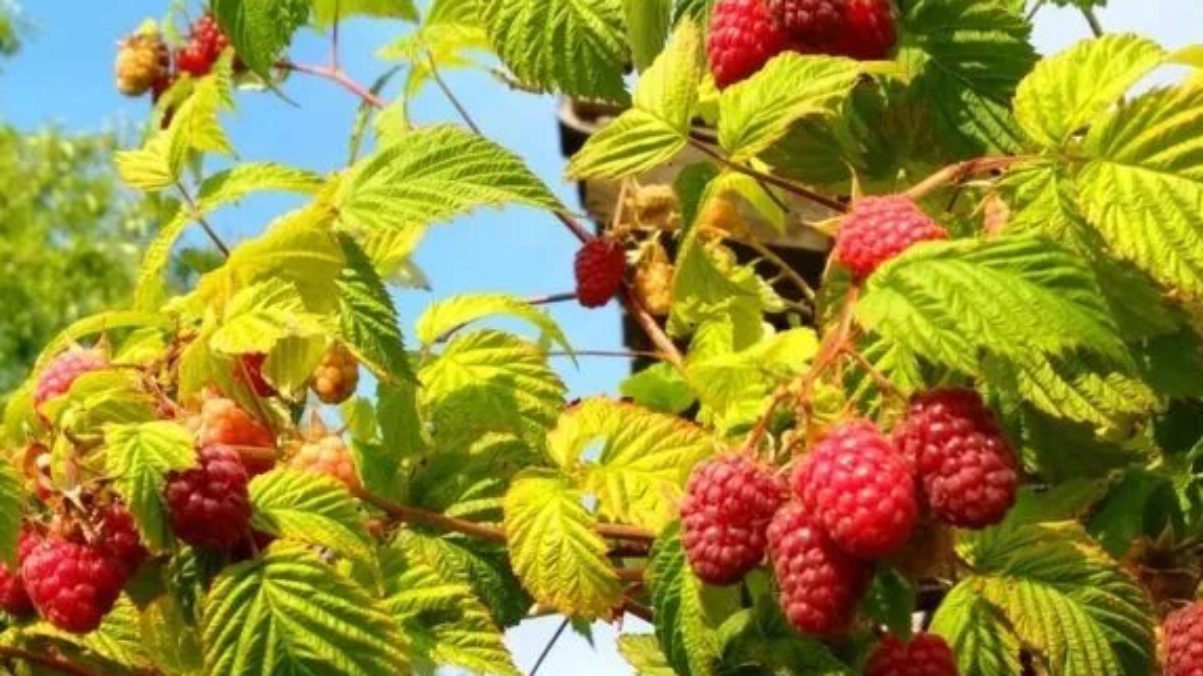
How long is the cluster of raspberries at x=847, y=507, measured along its longest visible side?
~2.0 inches
Tell me the distance from the viewpoint to the cluster of raspberries at x=847, y=507.
~18.1 inches
